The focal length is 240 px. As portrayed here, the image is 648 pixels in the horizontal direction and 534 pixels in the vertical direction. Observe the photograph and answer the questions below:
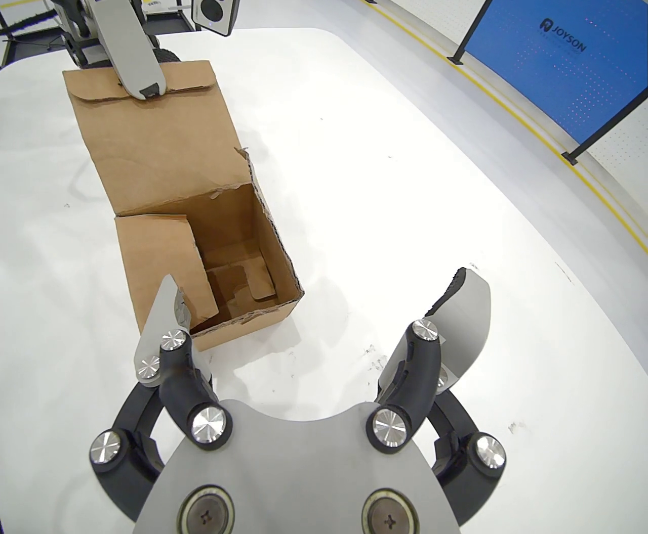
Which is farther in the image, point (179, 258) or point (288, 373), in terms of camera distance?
point (288, 373)

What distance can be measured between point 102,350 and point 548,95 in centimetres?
288.2

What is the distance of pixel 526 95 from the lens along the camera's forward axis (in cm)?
174.5

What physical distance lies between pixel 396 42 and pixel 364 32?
0.300 m

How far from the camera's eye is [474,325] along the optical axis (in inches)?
2.83

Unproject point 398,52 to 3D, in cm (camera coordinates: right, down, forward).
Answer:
(79.6, -183.2, 190.0)

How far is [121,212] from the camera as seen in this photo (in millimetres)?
135

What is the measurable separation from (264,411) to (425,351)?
154 millimetres

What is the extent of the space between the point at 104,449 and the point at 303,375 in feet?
0.480

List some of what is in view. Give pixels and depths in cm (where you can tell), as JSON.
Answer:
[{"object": "blue panel", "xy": [567, 70]}, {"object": "carton", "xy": [166, 167], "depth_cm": 14.0}]

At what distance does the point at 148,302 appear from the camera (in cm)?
13.3

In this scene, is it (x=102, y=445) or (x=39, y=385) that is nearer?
(x=102, y=445)

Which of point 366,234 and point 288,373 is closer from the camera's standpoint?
point 288,373

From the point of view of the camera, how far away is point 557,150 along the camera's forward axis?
164.5cm

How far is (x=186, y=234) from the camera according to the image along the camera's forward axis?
149 mm

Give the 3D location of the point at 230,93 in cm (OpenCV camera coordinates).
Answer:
(-10.6, -24.6, 33.3)

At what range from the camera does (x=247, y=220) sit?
19.2 cm

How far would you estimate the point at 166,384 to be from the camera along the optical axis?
0.237ft
